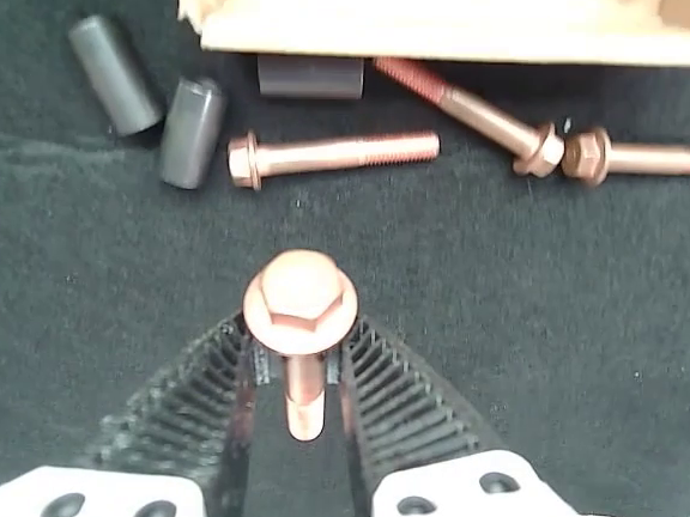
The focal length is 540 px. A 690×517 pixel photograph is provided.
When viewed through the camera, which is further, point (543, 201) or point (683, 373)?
point (683, 373)

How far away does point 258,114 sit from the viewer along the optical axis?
187mm

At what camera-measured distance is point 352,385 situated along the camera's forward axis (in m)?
0.100

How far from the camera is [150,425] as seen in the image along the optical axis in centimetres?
8.7

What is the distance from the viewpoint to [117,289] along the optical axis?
0.717 feet

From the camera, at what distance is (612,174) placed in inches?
7.75

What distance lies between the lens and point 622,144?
187 millimetres

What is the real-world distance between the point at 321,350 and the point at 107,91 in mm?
116

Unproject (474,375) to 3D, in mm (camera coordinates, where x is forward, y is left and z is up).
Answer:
(239, -57, -52)

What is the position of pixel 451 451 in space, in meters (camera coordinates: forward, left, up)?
(0.083, -0.016, -0.030)

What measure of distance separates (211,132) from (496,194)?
4.11 inches

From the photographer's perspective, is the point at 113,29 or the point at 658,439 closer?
the point at 113,29

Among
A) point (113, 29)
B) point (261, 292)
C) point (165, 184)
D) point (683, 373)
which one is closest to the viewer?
point (261, 292)

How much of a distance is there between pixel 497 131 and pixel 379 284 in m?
0.075

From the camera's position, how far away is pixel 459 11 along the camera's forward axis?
0.170m

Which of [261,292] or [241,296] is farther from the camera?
[241,296]

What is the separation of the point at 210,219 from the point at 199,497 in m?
0.144

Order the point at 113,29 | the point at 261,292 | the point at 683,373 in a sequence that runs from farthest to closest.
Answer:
1. the point at 683,373
2. the point at 113,29
3. the point at 261,292

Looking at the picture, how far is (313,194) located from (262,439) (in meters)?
0.124

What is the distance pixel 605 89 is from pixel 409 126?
6.8 centimetres

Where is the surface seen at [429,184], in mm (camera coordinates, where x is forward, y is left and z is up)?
(199, -31, 27)

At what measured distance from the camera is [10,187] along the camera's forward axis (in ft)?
0.654

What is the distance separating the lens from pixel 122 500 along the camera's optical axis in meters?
0.071
